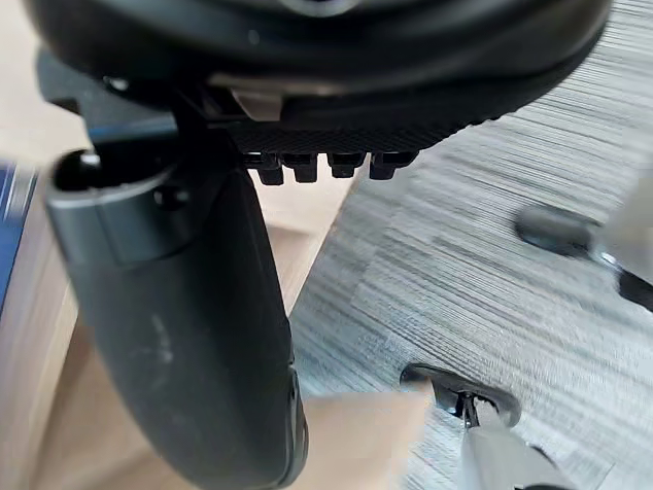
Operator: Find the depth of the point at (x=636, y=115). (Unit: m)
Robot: Depth: 0.470 m.
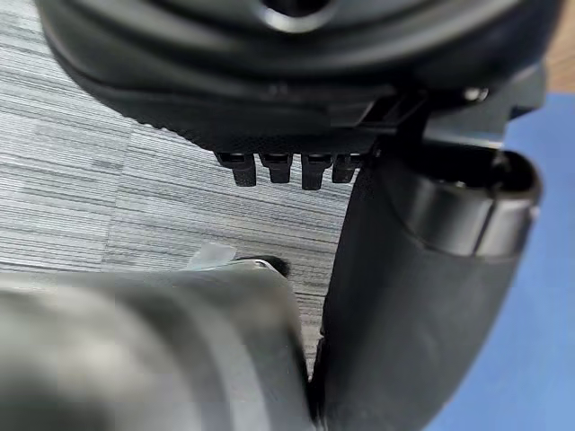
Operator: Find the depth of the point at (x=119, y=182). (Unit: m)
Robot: Depth: 0.497 m.
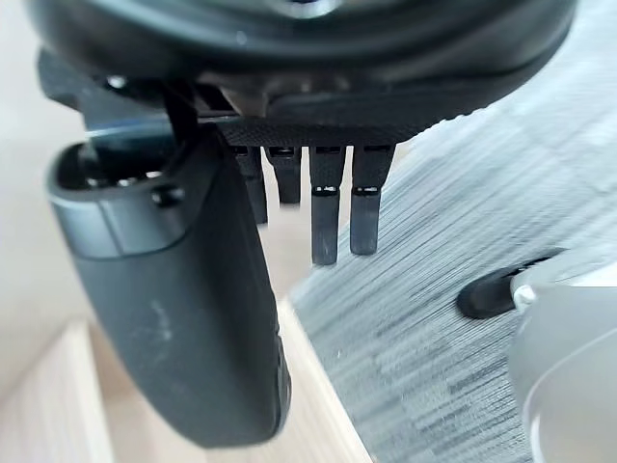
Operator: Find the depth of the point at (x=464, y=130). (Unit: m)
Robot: Depth: 0.575 m.
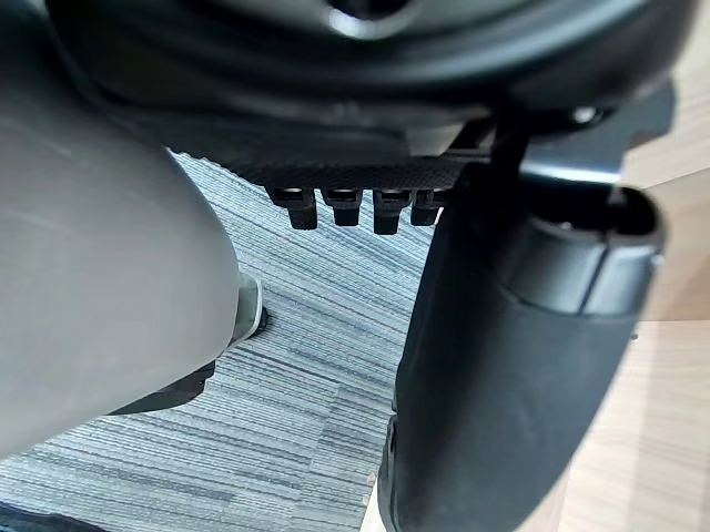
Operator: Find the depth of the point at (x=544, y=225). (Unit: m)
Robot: Depth: 0.042 m.
